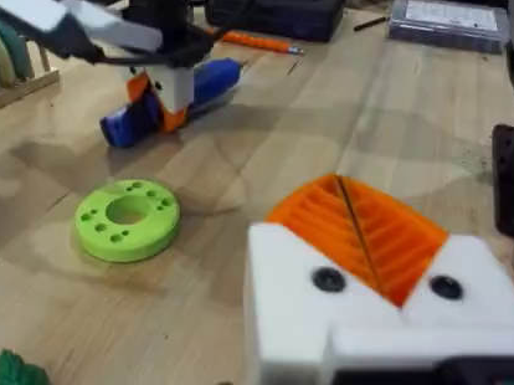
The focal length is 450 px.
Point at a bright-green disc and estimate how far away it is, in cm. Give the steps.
Pixel: (127, 215)
Edge pixels: (75, 221), (178, 221)
Apparent span = 178 - 75 = 103 px
Actual span ~ 8.6 cm
Depth = focal length * actual span / apparent span = 450 * 8.6 / 103 = 37.6 cm
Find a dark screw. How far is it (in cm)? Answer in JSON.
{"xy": [328, 278], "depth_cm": 11.8}
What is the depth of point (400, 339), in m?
0.089
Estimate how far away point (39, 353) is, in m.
0.304
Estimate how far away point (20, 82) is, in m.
0.590
